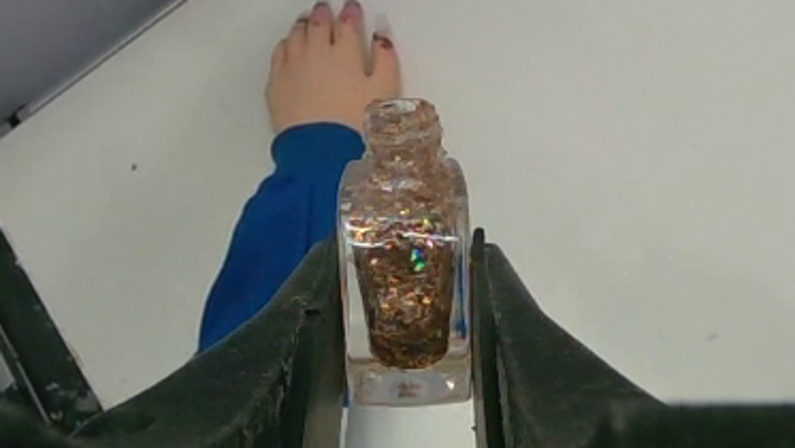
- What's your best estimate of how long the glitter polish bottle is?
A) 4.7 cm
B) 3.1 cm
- A)
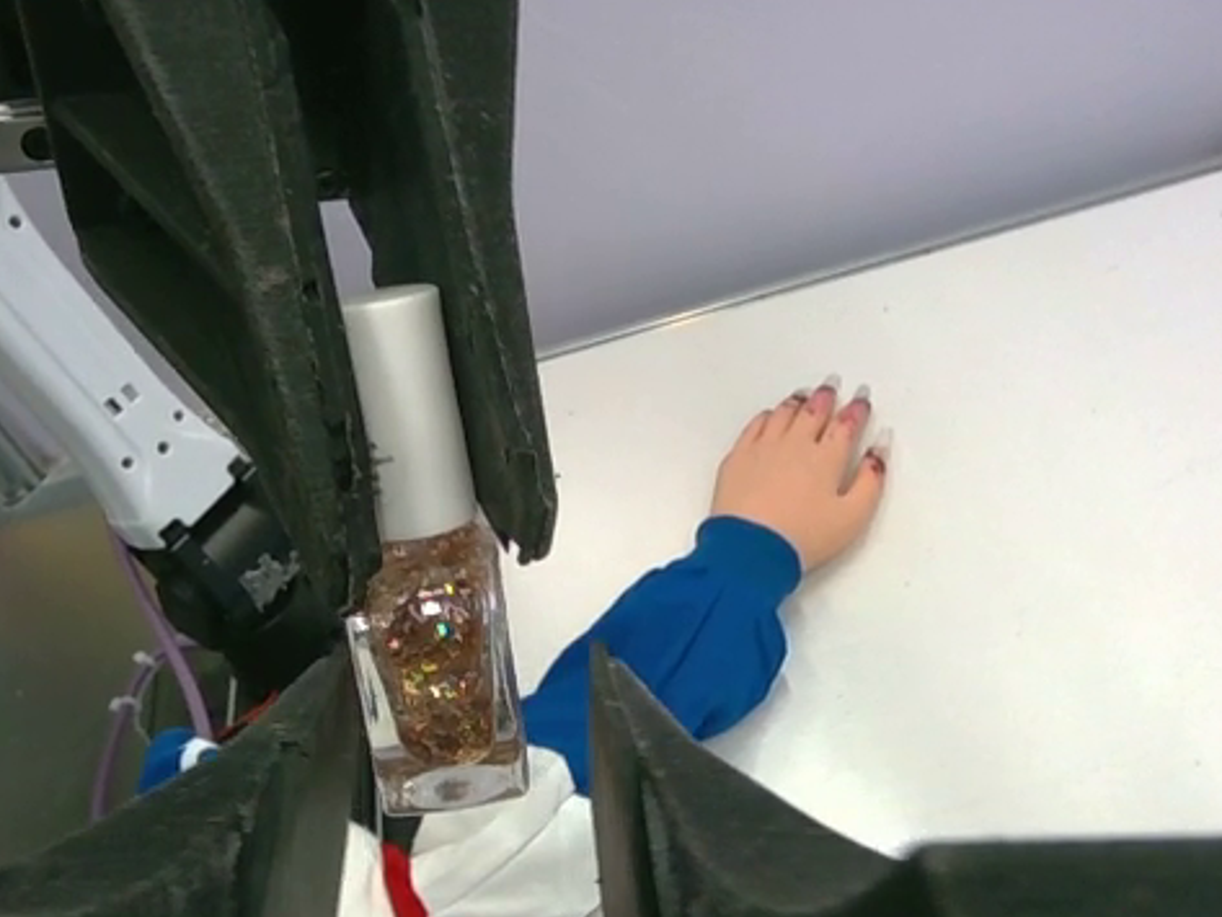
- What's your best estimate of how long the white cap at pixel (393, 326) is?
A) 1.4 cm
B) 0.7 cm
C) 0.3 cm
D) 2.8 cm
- D)
